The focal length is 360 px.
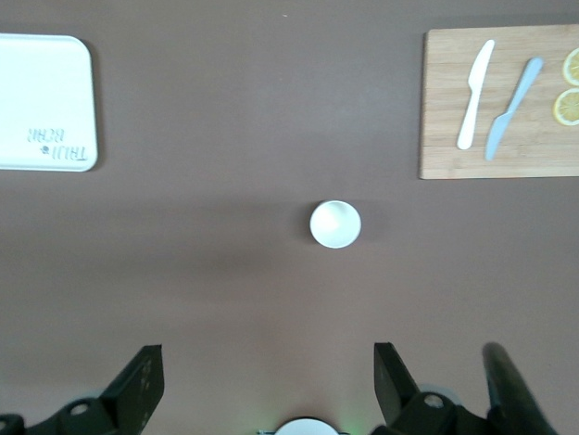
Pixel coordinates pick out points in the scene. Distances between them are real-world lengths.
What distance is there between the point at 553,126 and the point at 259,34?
20.34 inches

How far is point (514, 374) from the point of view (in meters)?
0.119

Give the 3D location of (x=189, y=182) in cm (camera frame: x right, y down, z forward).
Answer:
(-17.7, -6.2, 63.7)

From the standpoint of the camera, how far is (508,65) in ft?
1.904

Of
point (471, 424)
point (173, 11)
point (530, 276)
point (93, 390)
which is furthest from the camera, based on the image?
point (93, 390)

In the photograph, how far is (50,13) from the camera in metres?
0.587

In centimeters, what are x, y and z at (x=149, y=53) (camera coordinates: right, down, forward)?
(-23.3, -27.4, 59.6)

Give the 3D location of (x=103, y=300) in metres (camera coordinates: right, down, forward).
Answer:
(-0.357, 0.158, 0.685)

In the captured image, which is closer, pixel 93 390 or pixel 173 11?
pixel 173 11

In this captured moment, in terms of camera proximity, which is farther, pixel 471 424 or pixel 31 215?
pixel 31 215

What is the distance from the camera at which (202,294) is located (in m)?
0.677

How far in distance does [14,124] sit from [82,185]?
0.496ft

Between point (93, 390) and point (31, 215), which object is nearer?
point (31, 215)

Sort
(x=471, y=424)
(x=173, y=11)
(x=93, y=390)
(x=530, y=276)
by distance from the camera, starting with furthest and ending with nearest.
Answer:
1. (x=93, y=390)
2. (x=530, y=276)
3. (x=173, y=11)
4. (x=471, y=424)

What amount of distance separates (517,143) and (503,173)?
5.5cm

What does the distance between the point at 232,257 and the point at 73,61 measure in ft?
1.395

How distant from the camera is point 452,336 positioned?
682 millimetres

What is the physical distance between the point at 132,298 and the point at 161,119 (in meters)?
0.339

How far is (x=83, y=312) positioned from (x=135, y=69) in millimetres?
463

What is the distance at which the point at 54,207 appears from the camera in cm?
65.2

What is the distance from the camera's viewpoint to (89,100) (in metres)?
0.609

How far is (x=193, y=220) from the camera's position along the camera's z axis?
25.59 inches

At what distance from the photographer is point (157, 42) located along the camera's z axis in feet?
1.944
